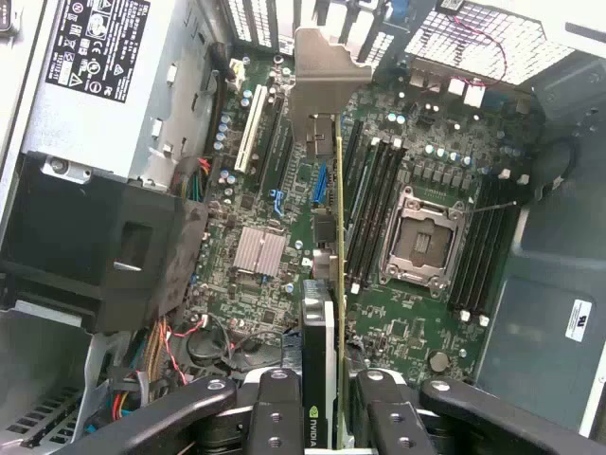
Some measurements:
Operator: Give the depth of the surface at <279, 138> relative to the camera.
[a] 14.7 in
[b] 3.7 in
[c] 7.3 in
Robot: a
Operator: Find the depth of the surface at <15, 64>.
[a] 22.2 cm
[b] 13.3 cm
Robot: a
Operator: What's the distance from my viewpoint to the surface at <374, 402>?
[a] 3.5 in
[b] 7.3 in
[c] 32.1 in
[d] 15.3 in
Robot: a
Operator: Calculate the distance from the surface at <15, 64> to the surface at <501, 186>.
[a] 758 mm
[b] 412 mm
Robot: b
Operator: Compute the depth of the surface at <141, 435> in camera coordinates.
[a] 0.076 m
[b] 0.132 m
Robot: a
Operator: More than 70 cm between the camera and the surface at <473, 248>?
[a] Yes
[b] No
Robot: b
